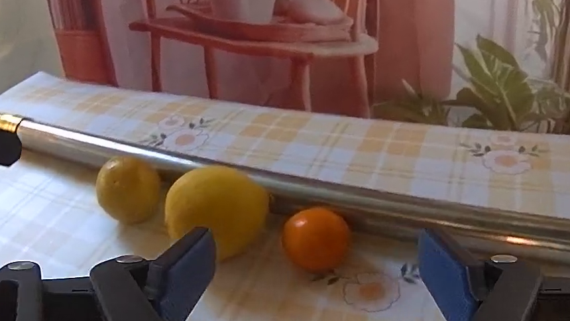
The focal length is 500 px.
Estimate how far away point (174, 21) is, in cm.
83.6
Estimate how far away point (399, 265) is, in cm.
27.9
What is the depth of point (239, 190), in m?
0.279
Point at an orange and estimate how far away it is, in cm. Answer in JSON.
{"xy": [315, 239], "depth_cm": 26.9}
